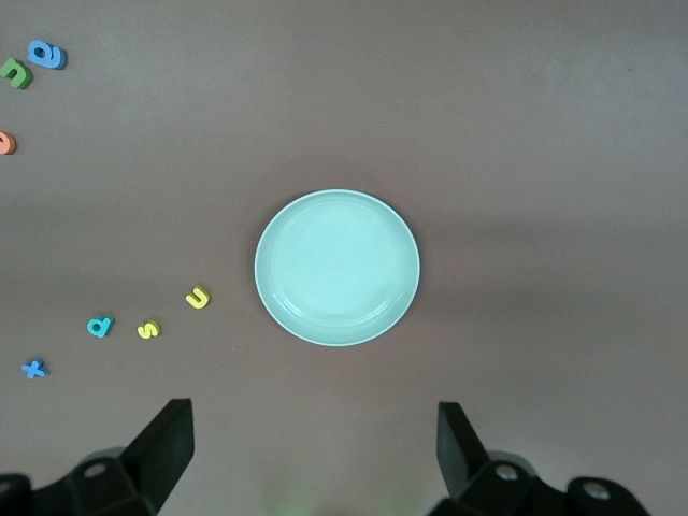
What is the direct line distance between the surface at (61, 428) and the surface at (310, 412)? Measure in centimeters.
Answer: 35.8 cm
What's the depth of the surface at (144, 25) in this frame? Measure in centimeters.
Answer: 44.2 cm
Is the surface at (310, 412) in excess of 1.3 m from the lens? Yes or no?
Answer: no
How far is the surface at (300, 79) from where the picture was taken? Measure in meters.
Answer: 0.458 m
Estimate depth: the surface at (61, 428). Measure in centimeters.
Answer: 59.1 cm
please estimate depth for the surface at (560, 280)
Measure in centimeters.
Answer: 52.7 cm
